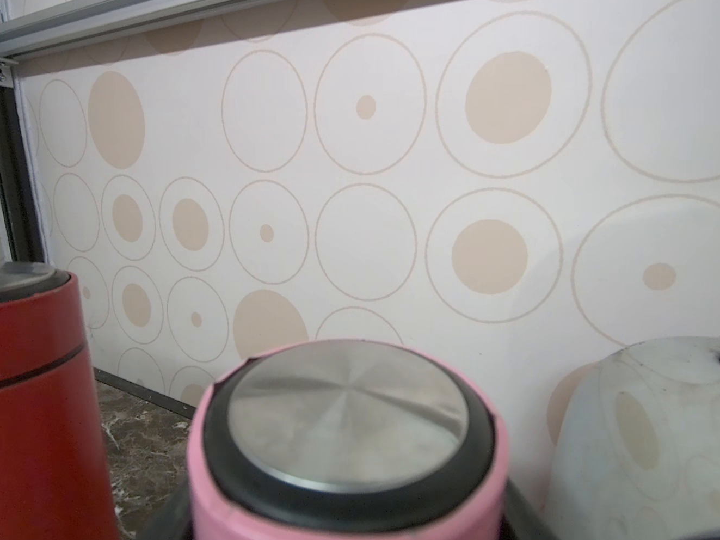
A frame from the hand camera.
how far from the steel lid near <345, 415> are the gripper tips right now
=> 34 millimetres
